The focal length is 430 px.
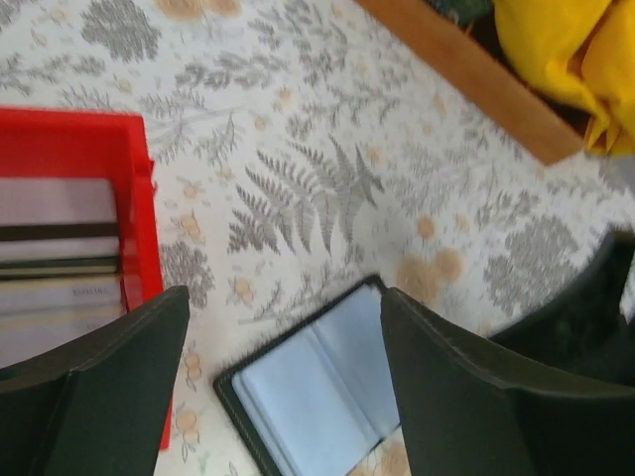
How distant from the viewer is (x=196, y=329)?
0.922ft

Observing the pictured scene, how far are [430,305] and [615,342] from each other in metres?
0.194

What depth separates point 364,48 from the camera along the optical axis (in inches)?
17.22

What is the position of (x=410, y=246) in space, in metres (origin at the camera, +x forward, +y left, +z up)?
(0.380, -0.081, -0.008)

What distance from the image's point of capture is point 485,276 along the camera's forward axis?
0.407 m

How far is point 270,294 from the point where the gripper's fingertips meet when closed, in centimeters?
16.6

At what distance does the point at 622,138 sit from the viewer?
20.09 inches

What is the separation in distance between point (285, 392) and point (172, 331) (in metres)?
0.173

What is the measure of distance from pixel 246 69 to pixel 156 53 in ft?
0.246

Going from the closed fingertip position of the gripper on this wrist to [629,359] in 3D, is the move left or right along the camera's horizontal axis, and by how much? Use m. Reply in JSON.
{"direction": "right", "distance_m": 0.129}

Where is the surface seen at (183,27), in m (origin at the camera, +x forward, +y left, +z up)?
(0.354, 0.114, 0.178)

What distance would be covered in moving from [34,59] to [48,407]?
1.050 feet

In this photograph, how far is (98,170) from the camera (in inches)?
10.09

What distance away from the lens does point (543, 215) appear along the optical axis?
18.52 inches

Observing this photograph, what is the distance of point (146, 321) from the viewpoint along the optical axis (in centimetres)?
10.5

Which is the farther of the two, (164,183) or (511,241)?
(511,241)

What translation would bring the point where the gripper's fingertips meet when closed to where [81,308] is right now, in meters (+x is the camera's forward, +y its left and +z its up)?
(0.089, 0.125, -0.021)

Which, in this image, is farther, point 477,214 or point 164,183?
point 477,214

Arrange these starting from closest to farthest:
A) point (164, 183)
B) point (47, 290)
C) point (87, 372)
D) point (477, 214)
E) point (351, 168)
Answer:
point (87, 372) < point (47, 290) < point (164, 183) < point (351, 168) < point (477, 214)

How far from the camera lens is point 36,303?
227 millimetres

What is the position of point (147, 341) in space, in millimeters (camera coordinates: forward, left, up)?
(104, 43, -26)

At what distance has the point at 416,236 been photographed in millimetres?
387

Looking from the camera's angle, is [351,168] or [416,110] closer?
[351,168]

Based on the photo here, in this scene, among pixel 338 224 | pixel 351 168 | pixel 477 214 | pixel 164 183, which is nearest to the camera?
pixel 164 183

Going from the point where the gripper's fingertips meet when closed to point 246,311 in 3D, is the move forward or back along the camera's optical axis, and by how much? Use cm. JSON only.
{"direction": "forward", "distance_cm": 15.1}

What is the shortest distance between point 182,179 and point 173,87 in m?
0.080

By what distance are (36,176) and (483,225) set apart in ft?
1.245
